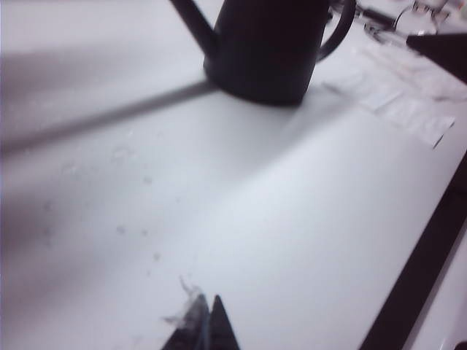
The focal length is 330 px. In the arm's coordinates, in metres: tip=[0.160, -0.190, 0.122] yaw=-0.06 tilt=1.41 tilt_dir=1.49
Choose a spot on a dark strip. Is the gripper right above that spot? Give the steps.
Dark strip: at (422, 269)
Where the gripper would land: below the picture
Gap right in the picture ~ 0.184 m
Gap up in the picture ~ 0.121 m
Picture right, in the arm's axes = (cos(yaw), sin(yaw)) = (cos(-0.06), sin(-0.06)) = (0.998, -0.060)
Picture up, in the arm's axes = (-sin(yaw), cos(yaw)) = (0.060, 0.998)
Move = gap right * picture right + gap up * picture up = 0.184 * (0.998, -0.060) + 0.121 * (0.060, 0.998) = (0.191, 0.110) m
Goal = tip + move = (0.160, -0.190) + (0.191, 0.110) = (0.351, -0.080) m
Distance to move = sqrt(0.191**2 + 0.110**2) = 0.220 m
Lined up (within 0.02 m)? 0.220 >= 0.02, so no
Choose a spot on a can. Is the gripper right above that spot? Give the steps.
Can: at (266, 44)
Where the gripper would land: below the picture
Gap right in the picture ~ 0.037 m
Gap up in the picture ~ 0.332 m
Picture right, in the arm's axes = (cos(yaw), sin(yaw)) = (cos(-0.06), sin(-0.06)) = (0.998, -0.060)
Picture up, in the arm's axes = (-sin(yaw), cos(yaw)) = (0.060, 0.998)
Move = gap right * picture right + gap up * picture up = 0.037 * (0.998, -0.060) + 0.332 * (0.060, 0.998) = (0.057, 0.329) m
Goal = tip + move = (0.160, -0.190) + (0.057, 0.329) = (0.217, 0.139) m
Distance to move = sqrt(0.057**2 + 0.329**2) = 0.334 m
Lined up (within 0.02 m)? 0.334 >= 0.02, so no
